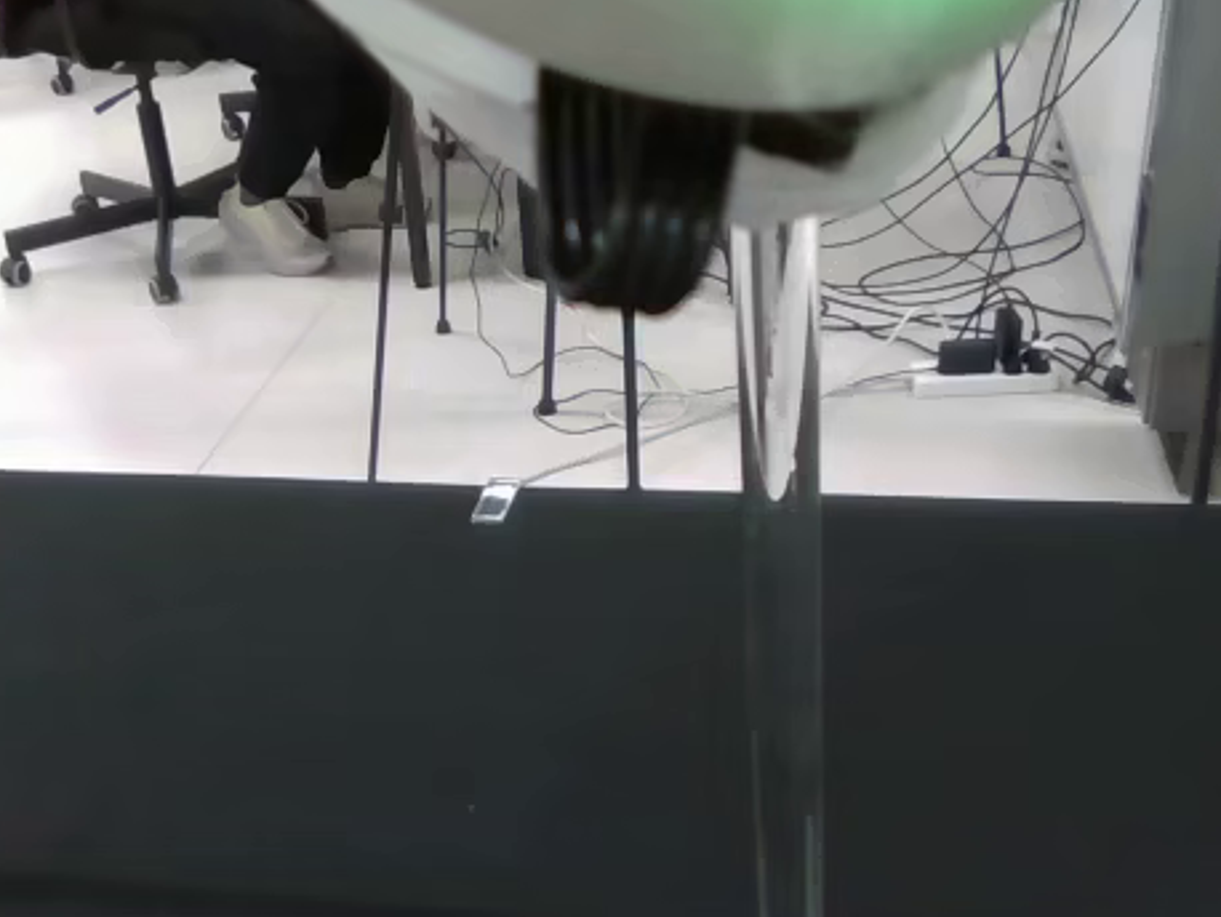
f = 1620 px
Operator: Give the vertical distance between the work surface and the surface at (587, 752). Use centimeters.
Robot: Approximately 0.0 cm.
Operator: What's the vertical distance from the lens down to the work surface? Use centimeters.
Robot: Approximately 41.4 cm.
